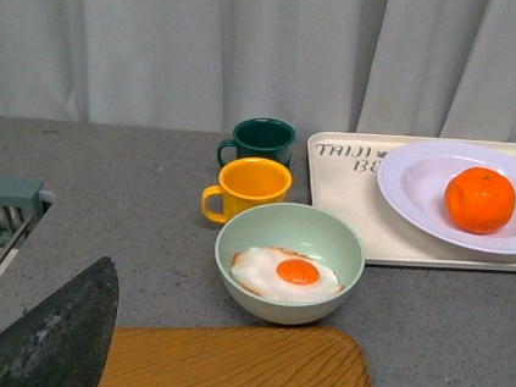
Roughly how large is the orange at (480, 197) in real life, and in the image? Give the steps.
True size ≈ 7.5 cm
Edge pixels: (480, 167), (480, 233)
Size in pixels = 233 − 167 = 66 px
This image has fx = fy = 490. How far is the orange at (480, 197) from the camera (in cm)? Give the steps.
Distance from the camera = focal length × true size / size in pixels = 490 × 7.5 / 66 = 55.7 cm
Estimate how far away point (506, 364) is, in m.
0.41
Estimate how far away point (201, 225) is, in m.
0.55
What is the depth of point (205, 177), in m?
0.63
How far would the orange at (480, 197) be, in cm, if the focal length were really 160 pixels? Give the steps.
Distance from the camera = focal length × true size / size in pixels = 160 × 7.5 / 66 = 18.2 cm
